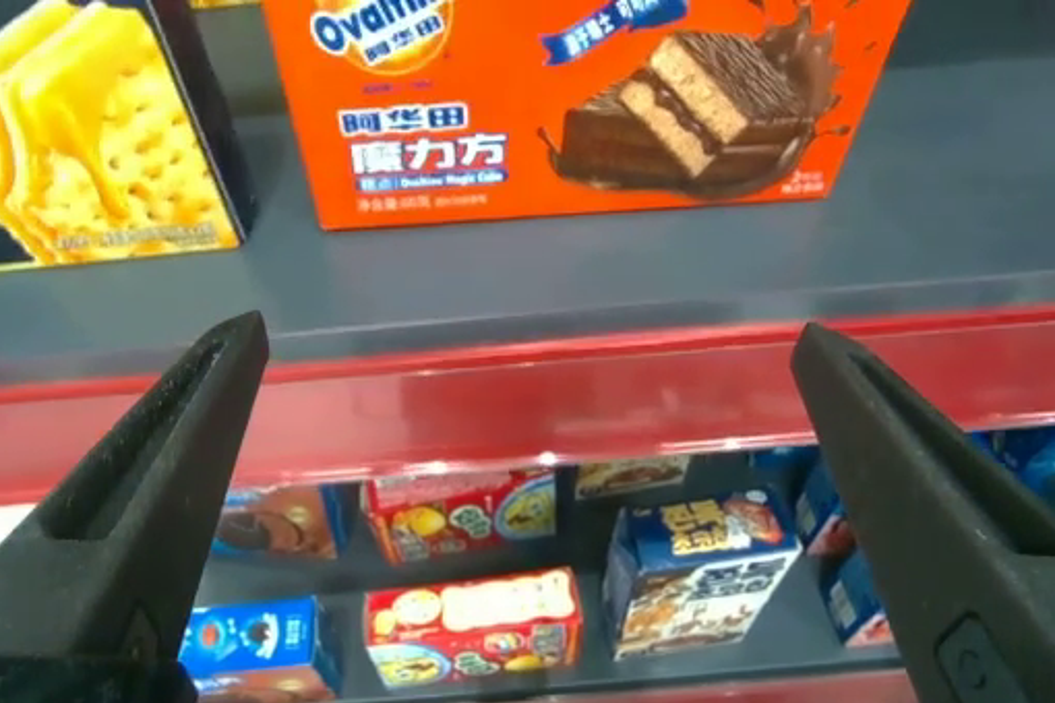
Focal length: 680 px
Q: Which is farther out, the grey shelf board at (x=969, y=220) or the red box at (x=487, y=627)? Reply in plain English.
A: Seen from the camera, of the grey shelf board at (x=969, y=220) and the red box at (x=487, y=627) the further one is the red box.
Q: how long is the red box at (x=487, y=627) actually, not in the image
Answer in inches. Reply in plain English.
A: The longest visible dimension of the red box at (x=487, y=627) is 5.4 in.
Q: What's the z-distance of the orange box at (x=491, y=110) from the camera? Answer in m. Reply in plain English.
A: The orange box at (x=491, y=110) has a depth from the camera of 0.198 m.
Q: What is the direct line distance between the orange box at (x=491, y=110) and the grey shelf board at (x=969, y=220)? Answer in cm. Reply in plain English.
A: The distance separating the orange box at (x=491, y=110) and the grey shelf board at (x=969, y=220) is roughly 15.8 cm.
